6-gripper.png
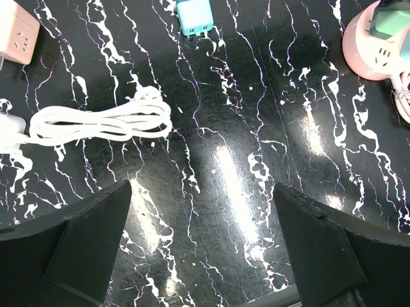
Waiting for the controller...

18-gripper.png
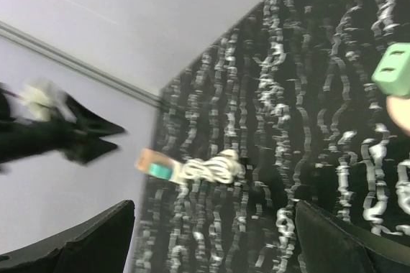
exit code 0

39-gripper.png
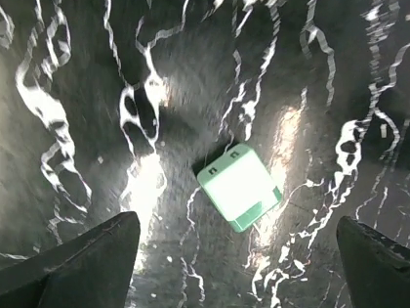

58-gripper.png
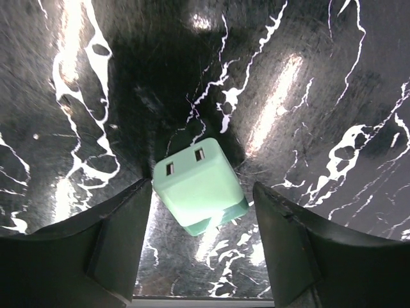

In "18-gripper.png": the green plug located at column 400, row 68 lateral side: right
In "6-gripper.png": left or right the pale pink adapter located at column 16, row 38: left
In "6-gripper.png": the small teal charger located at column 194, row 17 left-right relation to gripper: left
